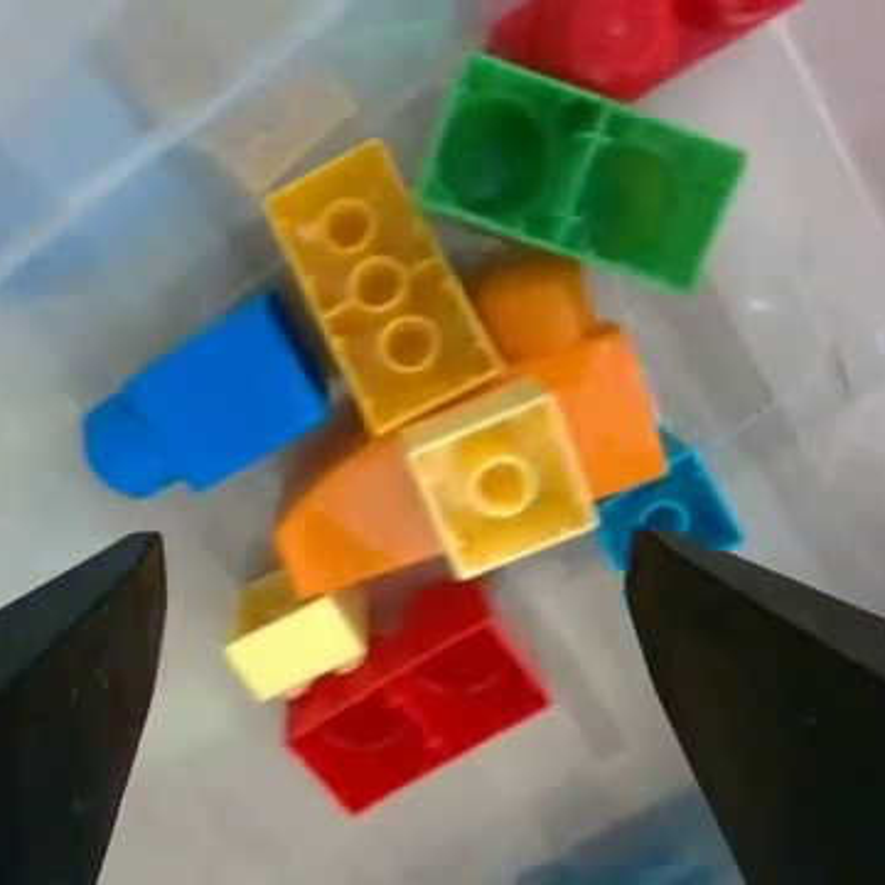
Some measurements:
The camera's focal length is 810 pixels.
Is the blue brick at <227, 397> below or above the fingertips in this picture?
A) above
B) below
A) above
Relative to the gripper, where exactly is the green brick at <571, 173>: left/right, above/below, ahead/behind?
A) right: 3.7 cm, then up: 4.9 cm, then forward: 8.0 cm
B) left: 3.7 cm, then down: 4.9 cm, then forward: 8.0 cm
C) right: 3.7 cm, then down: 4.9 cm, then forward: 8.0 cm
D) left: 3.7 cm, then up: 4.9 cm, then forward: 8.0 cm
A) right: 3.7 cm, then up: 4.9 cm, then forward: 8.0 cm
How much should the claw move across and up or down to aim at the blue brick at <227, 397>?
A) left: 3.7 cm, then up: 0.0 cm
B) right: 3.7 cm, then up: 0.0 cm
A) left: 3.7 cm, then up: 0.0 cm
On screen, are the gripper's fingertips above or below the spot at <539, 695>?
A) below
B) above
B) above
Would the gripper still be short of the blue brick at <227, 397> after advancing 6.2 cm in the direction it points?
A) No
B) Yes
B) Yes
